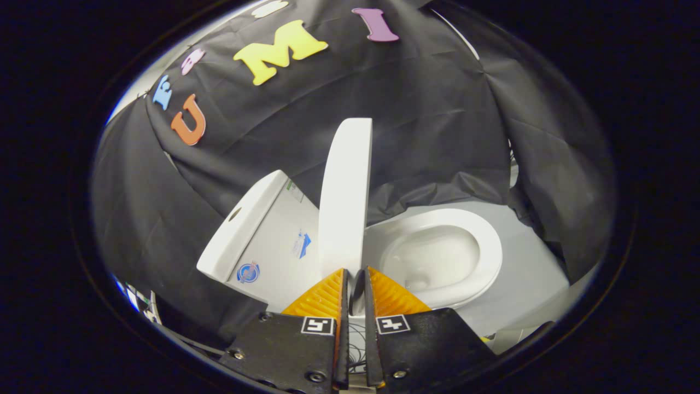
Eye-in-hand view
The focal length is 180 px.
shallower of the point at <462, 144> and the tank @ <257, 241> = The tank @ <257, 241>
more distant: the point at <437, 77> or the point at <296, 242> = The point at <437, 77>
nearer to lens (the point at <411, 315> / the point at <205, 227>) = The point at <411, 315>
